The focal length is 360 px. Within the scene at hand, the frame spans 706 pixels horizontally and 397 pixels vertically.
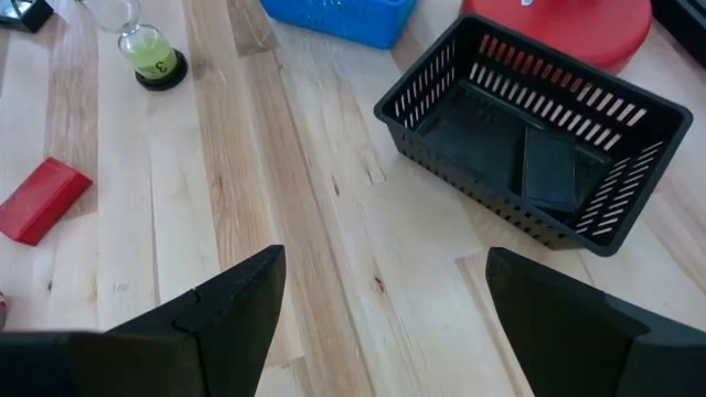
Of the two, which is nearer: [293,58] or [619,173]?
[619,173]

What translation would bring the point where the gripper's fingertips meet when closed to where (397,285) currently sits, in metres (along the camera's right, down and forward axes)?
(0.018, 0.037, 0.126)

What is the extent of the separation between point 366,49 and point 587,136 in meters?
0.19

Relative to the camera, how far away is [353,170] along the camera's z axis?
27.2cm

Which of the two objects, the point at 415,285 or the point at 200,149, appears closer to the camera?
the point at 415,285

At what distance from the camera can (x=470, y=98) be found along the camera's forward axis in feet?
0.94

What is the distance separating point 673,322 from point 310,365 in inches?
7.64

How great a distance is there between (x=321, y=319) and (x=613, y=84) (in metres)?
0.24

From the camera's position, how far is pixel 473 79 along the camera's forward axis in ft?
0.94

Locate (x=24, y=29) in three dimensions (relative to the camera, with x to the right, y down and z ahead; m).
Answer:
(-0.332, -0.173, 0.360)

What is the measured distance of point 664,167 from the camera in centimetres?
19.6

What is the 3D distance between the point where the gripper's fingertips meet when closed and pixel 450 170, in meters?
0.14

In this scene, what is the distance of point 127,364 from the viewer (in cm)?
4.4

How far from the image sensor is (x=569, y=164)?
0.24 metres

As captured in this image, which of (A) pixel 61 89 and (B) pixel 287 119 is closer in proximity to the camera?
(B) pixel 287 119

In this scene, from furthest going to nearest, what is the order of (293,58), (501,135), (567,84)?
(293,58), (501,135), (567,84)

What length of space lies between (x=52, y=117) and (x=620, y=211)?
440 millimetres

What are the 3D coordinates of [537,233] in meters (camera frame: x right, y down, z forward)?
(0.116, 0.021, 0.224)

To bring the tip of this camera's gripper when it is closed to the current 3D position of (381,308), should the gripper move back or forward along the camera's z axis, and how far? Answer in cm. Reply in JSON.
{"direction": "forward", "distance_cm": 12.1}

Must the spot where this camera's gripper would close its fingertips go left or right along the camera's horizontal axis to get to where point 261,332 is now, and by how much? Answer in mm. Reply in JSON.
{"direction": "left", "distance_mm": 33}

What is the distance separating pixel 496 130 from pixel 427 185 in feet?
0.23

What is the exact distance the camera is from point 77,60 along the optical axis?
0.34 meters

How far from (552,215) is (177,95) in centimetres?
31.6

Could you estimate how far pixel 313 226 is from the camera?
0.26 meters

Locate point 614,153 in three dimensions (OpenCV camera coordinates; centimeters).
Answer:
(18.3, -3.3, 24.9)

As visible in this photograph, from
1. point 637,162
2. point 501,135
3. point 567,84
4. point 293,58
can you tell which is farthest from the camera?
point 293,58

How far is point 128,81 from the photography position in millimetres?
327
